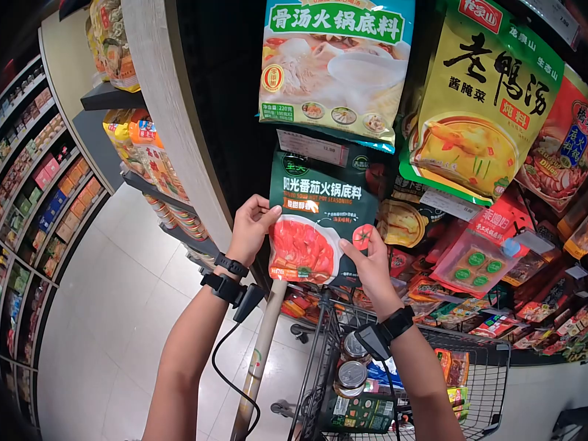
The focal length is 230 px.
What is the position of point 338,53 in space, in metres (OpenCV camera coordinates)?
(0.039, -0.159, 0.168)

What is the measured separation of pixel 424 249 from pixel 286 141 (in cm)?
49.3

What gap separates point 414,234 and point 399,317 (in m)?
0.252

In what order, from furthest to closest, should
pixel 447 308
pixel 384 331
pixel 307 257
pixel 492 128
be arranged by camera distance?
pixel 447 308, pixel 307 257, pixel 384 331, pixel 492 128

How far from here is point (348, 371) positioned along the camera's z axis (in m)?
0.521

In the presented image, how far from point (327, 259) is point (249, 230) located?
0.452 ft

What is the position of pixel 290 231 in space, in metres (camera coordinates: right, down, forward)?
(-0.005, 0.018, 0.377)

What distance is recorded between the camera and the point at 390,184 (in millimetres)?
445

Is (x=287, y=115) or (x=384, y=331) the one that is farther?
(x=384, y=331)

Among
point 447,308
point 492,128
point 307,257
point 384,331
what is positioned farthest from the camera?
point 447,308

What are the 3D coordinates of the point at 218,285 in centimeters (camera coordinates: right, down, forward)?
(-11.3, 9.5, 31.2)

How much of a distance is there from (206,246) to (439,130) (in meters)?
0.775

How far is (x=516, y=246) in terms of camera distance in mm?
297

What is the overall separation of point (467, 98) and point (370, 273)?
280 millimetres

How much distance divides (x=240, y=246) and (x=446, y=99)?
13.35 inches

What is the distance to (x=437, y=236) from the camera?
1.543 ft

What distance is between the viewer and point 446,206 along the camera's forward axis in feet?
0.879

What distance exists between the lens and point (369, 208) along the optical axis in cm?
34.5

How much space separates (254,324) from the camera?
116.6cm

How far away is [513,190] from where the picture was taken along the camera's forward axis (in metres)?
0.326

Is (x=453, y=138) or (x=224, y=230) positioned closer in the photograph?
(x=453, y=138)

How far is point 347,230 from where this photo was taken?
1.189ft

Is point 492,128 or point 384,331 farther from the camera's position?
point 384,331
